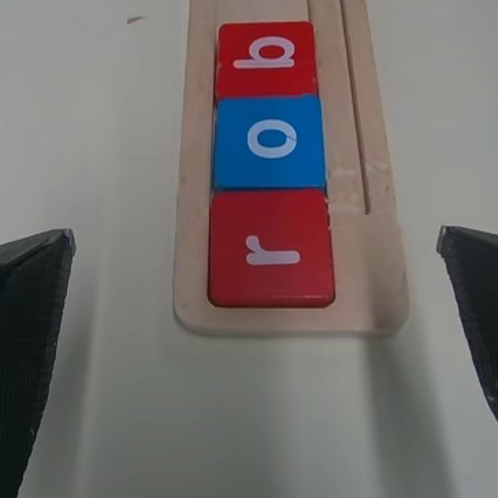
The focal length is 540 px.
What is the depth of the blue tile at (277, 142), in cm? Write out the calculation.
Real span: about 3.0 cm
Edges: (214, 143), (321, 142)
Span in the image = sqrt((321 - 214)^2 + (143 - 142)^2) = 107 px
Depth = focal length * real span / span in the image = 540 * 3.0 / 107 = 15.1 cm
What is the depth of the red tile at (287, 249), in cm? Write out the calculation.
Real span: about 3.1 cm
Edges: (210, 249), (330, 249)
Span in the image = 330 - 210 = 120 px
Depth = focal length * real span / span in the image = 540 * 3.1 / 120 = 13.9 cm
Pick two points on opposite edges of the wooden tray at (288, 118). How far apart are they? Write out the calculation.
Real span: about 6.0 cm
Edges: (182, 118), (382, 118)
Span in the image = 382 - 182 = 200 px
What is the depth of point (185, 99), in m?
0.172
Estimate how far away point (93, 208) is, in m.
0.160
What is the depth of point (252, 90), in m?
0.163
